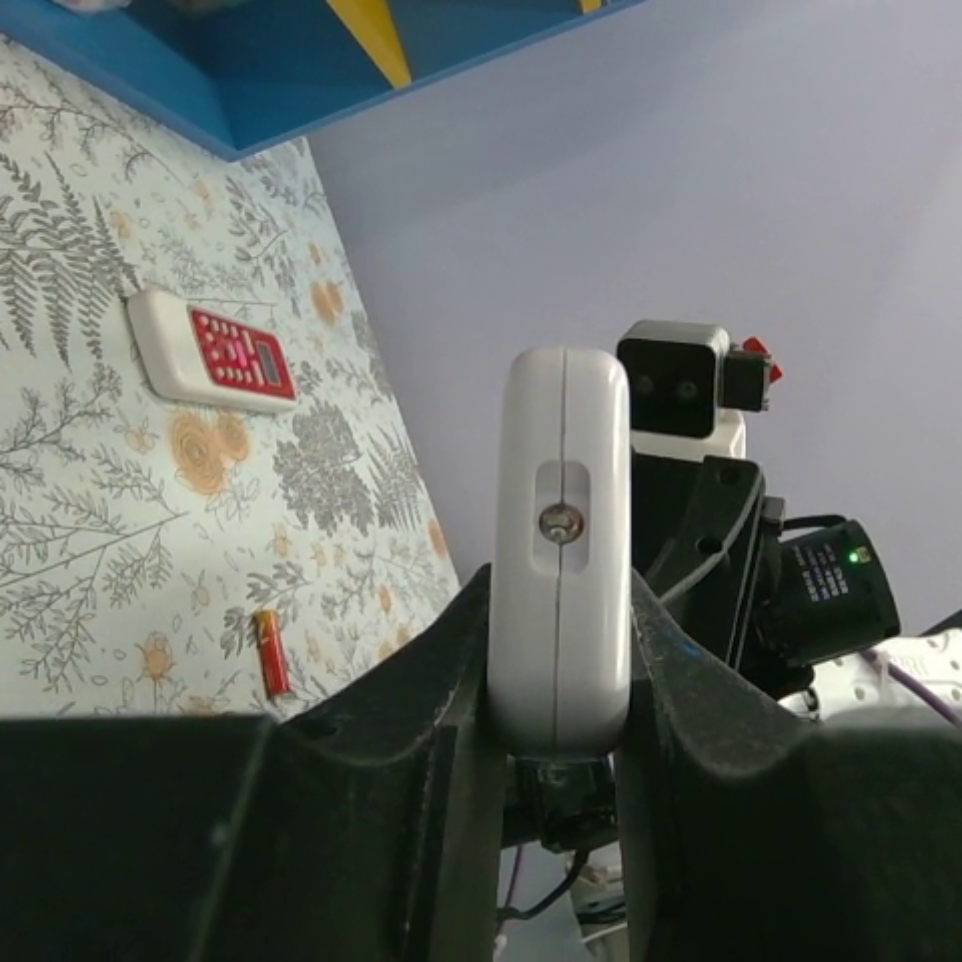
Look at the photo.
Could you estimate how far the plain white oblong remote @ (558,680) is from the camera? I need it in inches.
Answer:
Around 3.7 inches.
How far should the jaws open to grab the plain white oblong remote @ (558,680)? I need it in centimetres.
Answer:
1.7 centimetres wide.
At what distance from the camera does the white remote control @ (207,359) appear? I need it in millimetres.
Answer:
Roughly 402 millimetres from the viewpoint.
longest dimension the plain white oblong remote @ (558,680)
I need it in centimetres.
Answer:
My estimate is 5.3 centimetres.
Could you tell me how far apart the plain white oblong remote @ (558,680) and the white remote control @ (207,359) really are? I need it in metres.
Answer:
About 0.371 metres.
